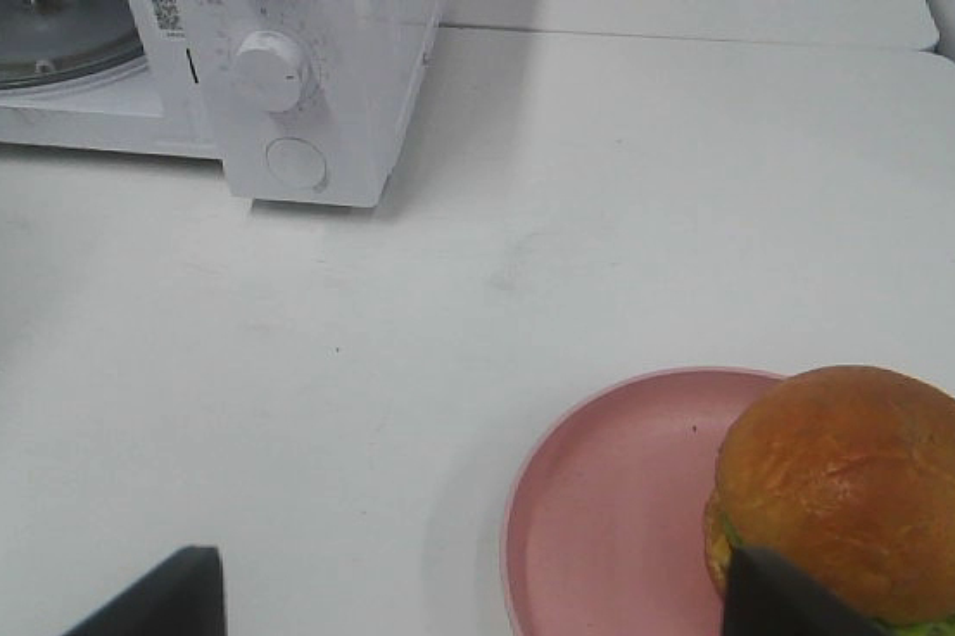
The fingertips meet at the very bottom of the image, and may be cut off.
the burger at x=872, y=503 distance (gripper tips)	0.22m.
